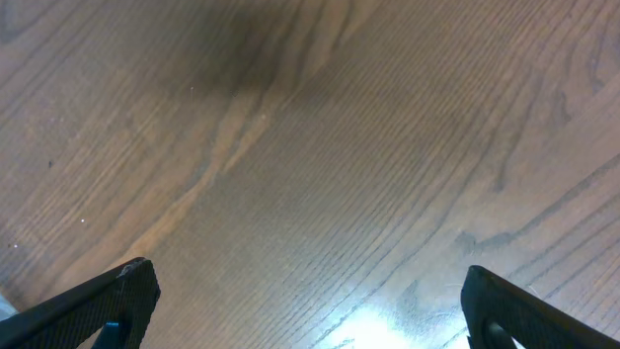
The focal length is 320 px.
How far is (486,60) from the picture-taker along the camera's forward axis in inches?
10.42

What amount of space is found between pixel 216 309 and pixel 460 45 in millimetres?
309

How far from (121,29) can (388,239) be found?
1.013 feet

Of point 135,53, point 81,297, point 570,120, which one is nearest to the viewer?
point 81,297

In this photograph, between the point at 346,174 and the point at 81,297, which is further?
the point at 346,174

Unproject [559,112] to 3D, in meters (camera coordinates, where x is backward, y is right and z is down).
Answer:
(-0.260, 0.202, -0.050)

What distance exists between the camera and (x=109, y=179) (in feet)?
0.962

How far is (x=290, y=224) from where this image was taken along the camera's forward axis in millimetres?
278

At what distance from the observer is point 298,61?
27.8cm

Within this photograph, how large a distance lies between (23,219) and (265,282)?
9.54 inches

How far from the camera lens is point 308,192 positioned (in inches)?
10.90

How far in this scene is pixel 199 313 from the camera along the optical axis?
0.285m

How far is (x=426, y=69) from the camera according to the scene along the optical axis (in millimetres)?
269

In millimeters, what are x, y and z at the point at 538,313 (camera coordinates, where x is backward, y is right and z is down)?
(-66, 47, 29)

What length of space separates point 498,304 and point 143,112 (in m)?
0.304

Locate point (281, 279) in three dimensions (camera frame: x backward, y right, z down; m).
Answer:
(-0.279, -0.025, 0.091)

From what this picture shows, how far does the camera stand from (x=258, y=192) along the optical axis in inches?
11.05

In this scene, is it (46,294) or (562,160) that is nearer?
(562,160)

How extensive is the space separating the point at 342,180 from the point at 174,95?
17.0 centimetres

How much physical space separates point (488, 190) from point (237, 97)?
0.744 feet

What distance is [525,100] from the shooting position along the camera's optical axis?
0.262 meters

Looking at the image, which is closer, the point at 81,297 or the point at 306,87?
the point at 81,297

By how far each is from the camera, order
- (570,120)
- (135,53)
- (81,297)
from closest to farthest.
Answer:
(81,297)
(570,120)
(135,53)
